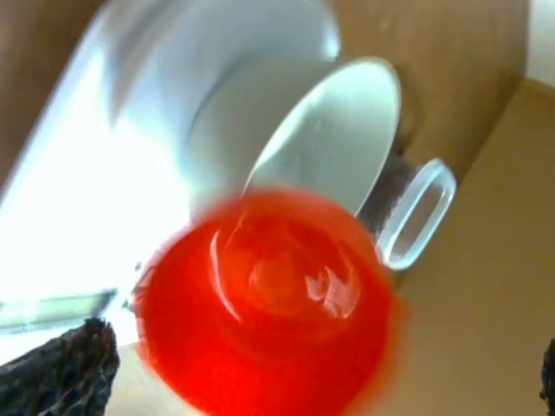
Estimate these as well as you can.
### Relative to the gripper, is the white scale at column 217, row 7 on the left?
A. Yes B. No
A

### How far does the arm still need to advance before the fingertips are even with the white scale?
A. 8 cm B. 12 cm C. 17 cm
B

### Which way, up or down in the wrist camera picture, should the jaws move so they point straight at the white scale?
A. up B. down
A

